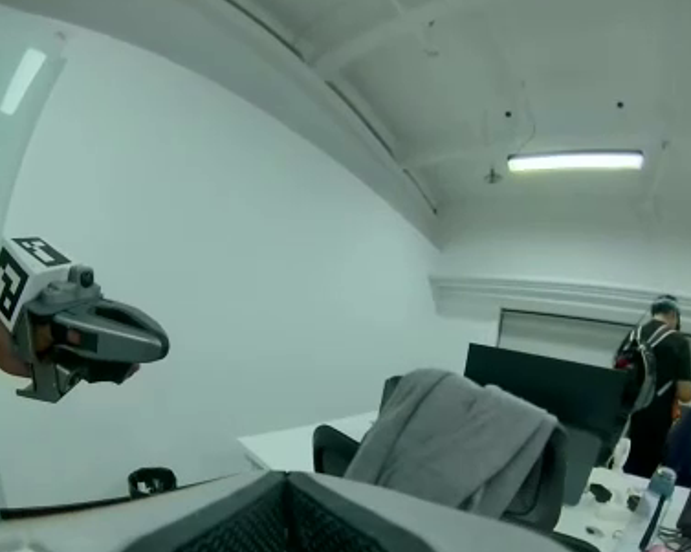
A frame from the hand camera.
Input: which is deeper point (151, 490) or point (416, 413)
Output: point (151, 490)
Input: Camera-to-point (272, 252) range (centimeters)?
Output: 183.6 cm
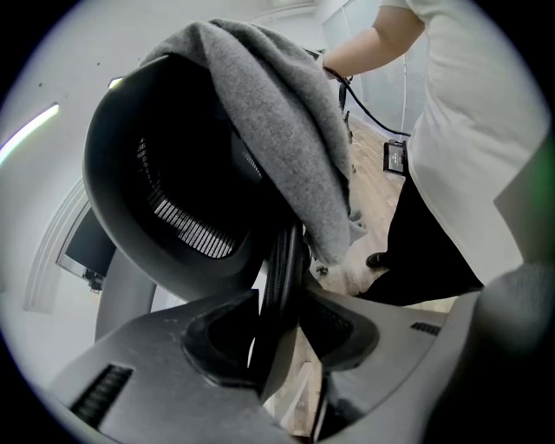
Input: Camera-to-point (350, 251) range (centimeters)?
Output: 108.1 cm
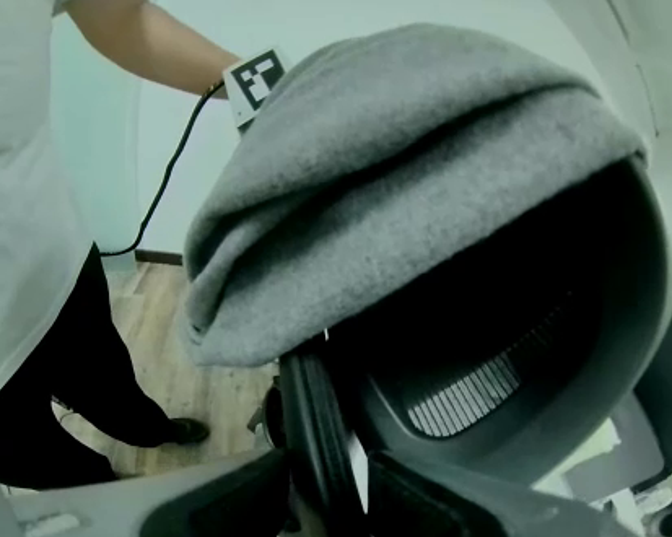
Input: Camera-to-point (223, 119) range (centimeters)?
Output: 122.1 cm
